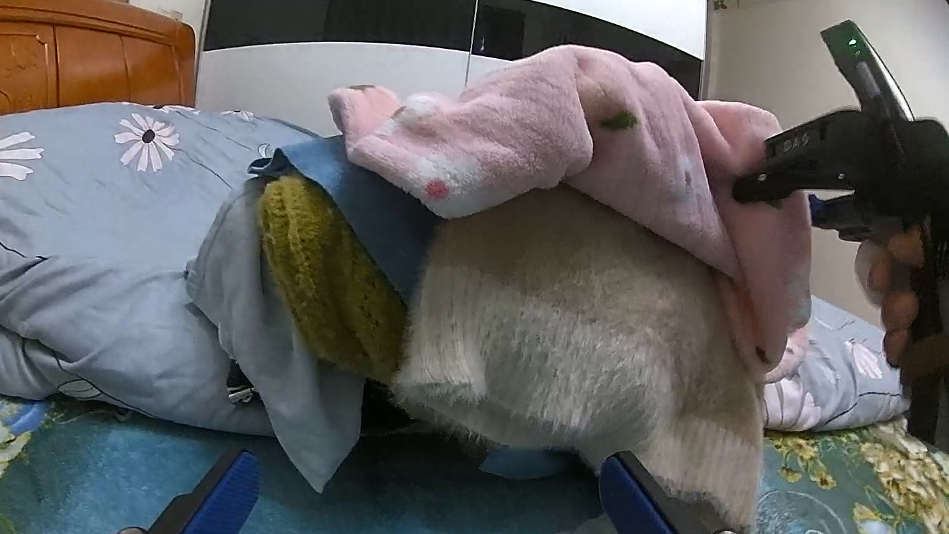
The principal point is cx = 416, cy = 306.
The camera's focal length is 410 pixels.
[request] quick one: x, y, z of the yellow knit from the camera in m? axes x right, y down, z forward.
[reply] (-0.032, -0.004, 0.177)
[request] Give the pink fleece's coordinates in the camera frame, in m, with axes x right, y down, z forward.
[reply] (0.078, -0.096, 0.163)
